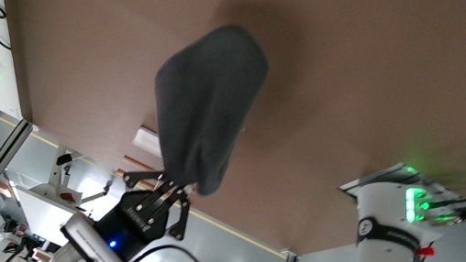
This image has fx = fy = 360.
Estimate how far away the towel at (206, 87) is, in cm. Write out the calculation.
Real span ≈ 27.1 cm
Endpoints: (167, 178), (233, 25)
Apparent span = √((233 - 167)² + (178 - 25)²) = 167 px
Depth = focal length × real span / apparent span = 360 × 27.1 / 167 = 58.4 cm
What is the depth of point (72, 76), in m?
0.960
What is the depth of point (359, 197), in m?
0.899
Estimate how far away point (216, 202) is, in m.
1.319
